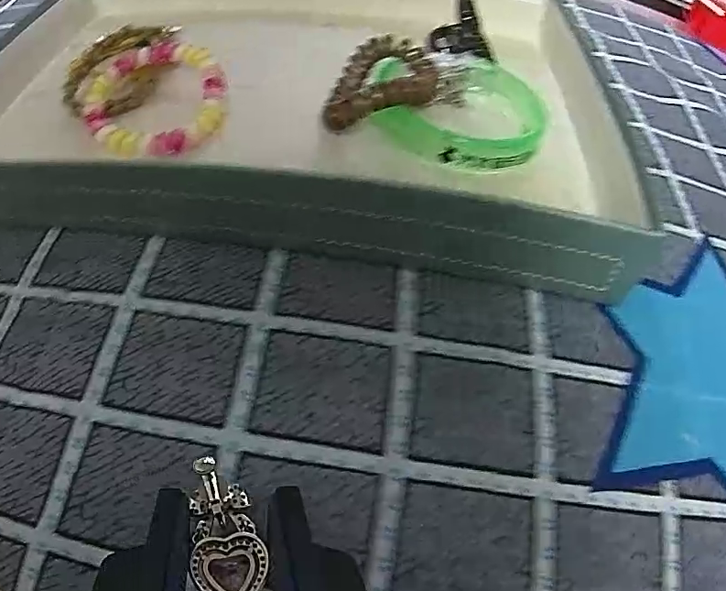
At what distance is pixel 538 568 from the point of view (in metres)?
0.127

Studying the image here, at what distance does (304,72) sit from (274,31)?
52 millimetres

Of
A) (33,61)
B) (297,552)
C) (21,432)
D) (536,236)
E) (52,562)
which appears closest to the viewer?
(297,552)

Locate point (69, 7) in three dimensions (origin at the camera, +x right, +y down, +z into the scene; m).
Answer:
(-0.167, -0.187, 0.283)

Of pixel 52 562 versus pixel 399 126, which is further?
pixel 399 126

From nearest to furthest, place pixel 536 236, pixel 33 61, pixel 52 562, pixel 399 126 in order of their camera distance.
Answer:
pixel 52 562 < pixel 536 236 < pixel 399 126 < pixel 33 61

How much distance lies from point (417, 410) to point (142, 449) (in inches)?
2.97

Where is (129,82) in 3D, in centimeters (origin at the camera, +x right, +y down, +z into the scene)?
(-10.0, -10.1, 22.9)

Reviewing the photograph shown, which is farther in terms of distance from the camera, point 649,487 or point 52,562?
point 649,487

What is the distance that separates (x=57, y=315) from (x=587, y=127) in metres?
0.228

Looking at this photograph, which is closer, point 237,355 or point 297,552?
point 297,552

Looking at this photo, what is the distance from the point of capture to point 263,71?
0.831ft

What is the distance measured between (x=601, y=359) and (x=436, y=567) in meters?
0.085

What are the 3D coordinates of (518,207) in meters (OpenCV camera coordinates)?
(0.045, -0.025, 0.156)

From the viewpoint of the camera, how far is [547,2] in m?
0.284

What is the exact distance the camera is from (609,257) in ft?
0.542

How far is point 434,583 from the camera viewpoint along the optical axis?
4.84 inches

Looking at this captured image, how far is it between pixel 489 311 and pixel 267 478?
8.6cm

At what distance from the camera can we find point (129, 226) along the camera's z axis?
0.594 ft

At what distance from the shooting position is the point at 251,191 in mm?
164

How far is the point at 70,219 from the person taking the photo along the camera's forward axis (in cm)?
18.1

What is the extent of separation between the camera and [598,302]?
182 millimetres

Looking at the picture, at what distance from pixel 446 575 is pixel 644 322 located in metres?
0.112
